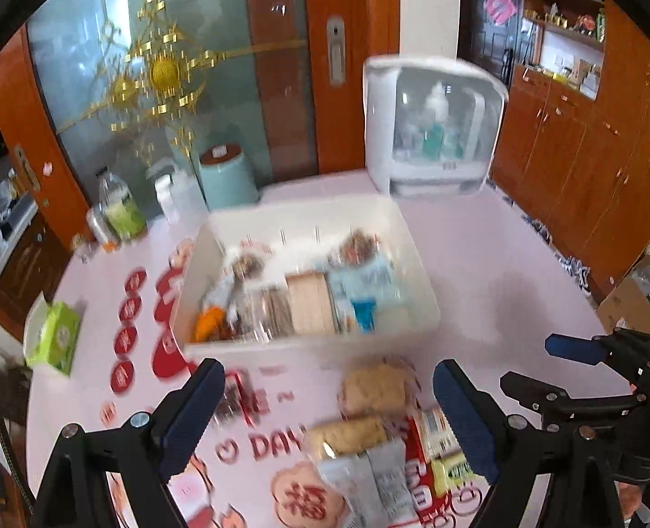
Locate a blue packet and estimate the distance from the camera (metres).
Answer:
[364,313], 0.360 metres

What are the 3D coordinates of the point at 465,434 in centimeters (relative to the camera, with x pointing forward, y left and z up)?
(7.2, -4.7, -5.6)

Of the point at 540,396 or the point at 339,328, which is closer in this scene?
the point at 540,396

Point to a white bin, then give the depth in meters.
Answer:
[309, 348], 0.290 meters

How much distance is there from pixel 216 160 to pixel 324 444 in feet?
1.645

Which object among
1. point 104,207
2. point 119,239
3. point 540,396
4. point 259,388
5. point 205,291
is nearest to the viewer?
point 540,396

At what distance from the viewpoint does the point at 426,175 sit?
496mm

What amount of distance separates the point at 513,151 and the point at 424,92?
183.4 cm

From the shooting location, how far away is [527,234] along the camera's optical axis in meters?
0.505

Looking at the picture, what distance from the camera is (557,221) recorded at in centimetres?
142.8

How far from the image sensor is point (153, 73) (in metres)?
0.389

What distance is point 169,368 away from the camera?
1.133 feet

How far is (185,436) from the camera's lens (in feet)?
0.229

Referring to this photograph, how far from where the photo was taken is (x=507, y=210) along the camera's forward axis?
56.1cm

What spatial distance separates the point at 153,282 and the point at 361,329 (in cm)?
39.3

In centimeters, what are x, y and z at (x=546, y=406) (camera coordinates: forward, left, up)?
(10.3, -12.3, -7.5)

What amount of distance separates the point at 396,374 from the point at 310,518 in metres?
0.203

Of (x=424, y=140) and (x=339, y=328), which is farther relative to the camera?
(x=424, y=140)

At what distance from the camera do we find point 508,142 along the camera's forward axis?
1.679 meters

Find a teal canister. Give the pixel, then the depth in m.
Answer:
(227, 173), 0.496 m

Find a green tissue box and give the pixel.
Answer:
[54, 337]
